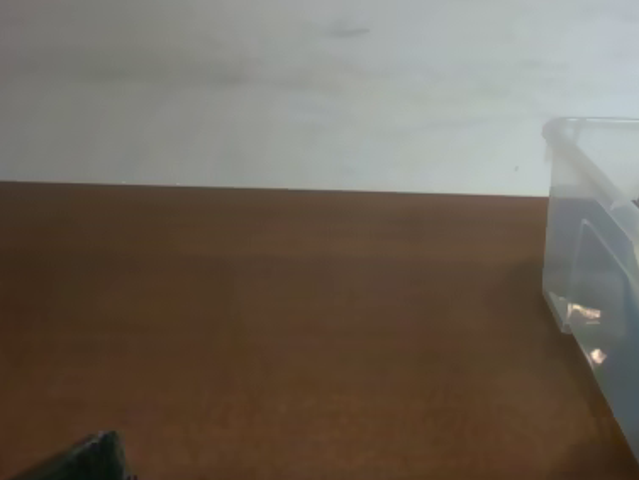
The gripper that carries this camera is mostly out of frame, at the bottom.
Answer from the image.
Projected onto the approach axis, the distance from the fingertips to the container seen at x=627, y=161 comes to 0.346 metres.
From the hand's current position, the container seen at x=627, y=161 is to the right.
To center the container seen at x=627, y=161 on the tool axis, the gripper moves 0.177 metres to the right and 0.045 metres down.
